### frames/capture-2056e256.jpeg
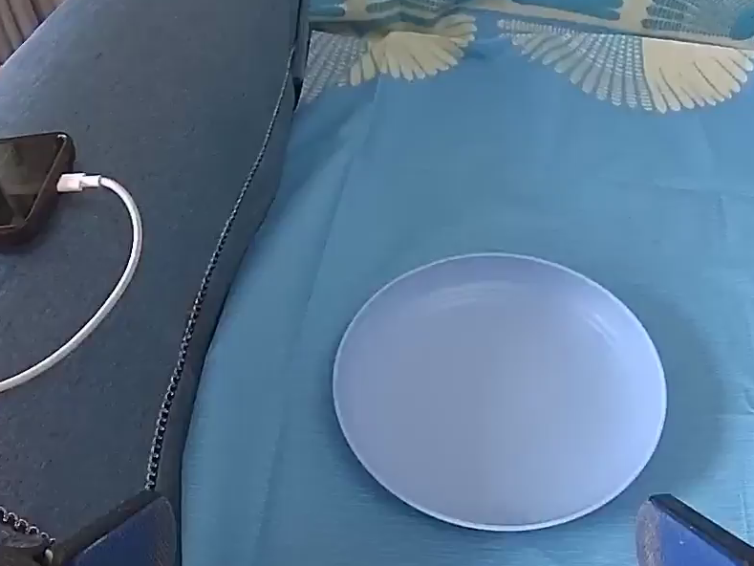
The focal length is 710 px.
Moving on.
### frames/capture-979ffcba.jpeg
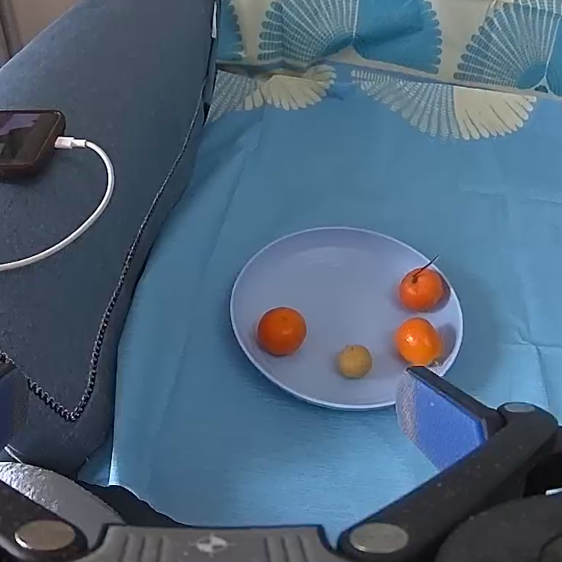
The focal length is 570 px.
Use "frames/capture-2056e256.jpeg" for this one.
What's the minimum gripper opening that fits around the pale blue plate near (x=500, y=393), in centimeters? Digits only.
20

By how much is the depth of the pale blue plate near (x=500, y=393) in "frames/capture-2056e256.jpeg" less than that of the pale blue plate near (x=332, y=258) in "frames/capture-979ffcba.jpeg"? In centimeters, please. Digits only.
9

